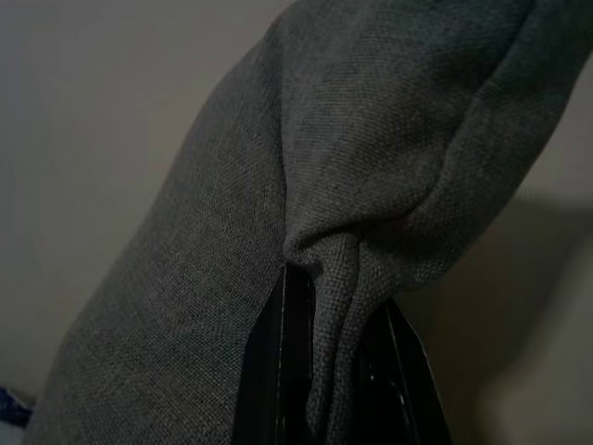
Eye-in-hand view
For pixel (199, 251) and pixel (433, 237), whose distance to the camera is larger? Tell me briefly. Farther: pixel (199, 251)
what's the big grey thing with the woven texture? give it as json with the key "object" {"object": "fabric"}
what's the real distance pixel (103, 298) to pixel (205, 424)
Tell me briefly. I'd say 2.6 in.
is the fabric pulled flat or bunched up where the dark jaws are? bunched up
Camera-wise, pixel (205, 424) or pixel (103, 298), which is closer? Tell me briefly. Looks like pixel (205, 424).
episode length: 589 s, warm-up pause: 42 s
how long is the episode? 589 s
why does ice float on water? ice is less dense than liquid water because its molecules spread out into an open crystal structure when it freezes.
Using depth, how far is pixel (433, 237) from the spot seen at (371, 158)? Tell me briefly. Around 0.8 in.
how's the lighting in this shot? it's pretty dim, with much of the picture dark and shadowy.
